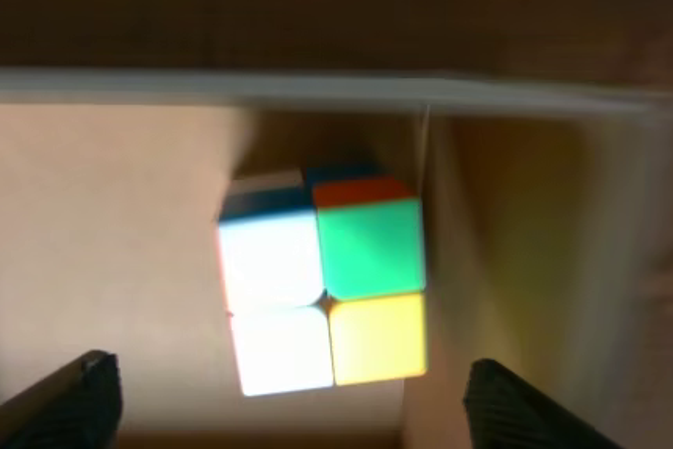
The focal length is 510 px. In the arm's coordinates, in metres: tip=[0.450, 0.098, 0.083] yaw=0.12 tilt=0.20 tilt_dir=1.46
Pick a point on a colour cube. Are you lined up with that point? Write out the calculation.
Colour cube: at (320, 227)
Where the gripper would land: (282, 311)
Error right in the picture ≈ 0.009 m
Error up in the picture ≈ 0.022 m
Picture right, in the arm's axes = (cos(yaw), sin(yaw)) = (cos(0.12), sin(0.12)) = (0.993, 0.120)
Picture up, in the arm's axes = (-sin(yaw), cos(yaw)) = (-0.120, 0.993)
Move = error right * picture right + error up * picture up = 0.009 * (0.993, 0.120) + 0.022 * (-0.120, 0.993) = (0.006, 0.023) m
Target = tip + move = (0.450, 0.098) + (0.006, 0.023) = (0.456, 0.121) m
Length of the move = sqrt(0.006^2 + 0.023^2) = 0.024 m
Lined up (within 0.02 m)? 0.024 >= 0.02, so no
